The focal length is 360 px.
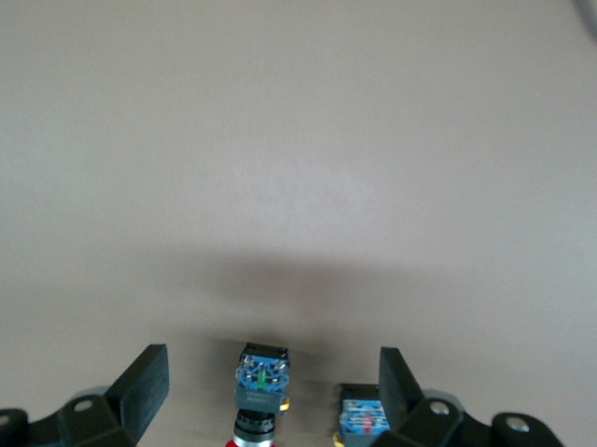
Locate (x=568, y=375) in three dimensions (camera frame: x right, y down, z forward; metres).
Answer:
(0.209, 0.118, 0.280)

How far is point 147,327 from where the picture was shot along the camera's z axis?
281 millimetres

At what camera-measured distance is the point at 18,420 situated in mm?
111

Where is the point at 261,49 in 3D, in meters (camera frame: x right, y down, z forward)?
(-0.031, -0.137, 0.281)

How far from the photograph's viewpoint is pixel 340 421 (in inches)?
10.05

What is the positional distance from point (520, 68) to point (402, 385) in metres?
0.277

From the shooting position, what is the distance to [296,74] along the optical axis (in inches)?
11.06

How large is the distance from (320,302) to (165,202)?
0.143 m

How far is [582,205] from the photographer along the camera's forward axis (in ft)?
0.920

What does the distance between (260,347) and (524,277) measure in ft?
0.696

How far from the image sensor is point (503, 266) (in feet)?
0.919

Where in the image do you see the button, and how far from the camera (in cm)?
(261, 382), 25.1 cm

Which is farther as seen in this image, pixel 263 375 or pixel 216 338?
pixel 216 338

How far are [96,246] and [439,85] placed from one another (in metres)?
0.297

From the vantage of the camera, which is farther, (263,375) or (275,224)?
(275,224)

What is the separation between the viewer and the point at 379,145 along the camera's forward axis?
0.921 feet

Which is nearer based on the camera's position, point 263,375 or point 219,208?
point 263,375

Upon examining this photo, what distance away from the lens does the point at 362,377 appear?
11.04 inches
